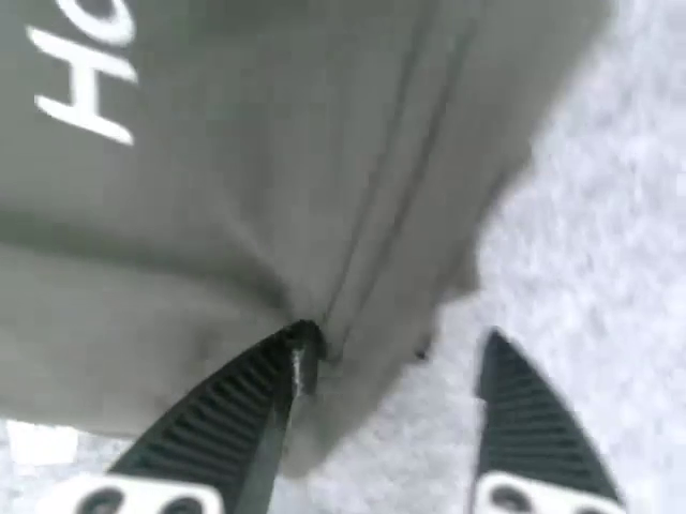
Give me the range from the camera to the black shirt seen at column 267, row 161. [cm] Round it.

12 cm

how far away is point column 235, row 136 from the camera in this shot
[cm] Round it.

11 cm

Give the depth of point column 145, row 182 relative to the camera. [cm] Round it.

12 cm

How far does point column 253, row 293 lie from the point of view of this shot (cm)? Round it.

13 cm

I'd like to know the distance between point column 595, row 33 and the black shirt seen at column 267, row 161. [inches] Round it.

3 in

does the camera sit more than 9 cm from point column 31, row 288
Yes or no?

yes

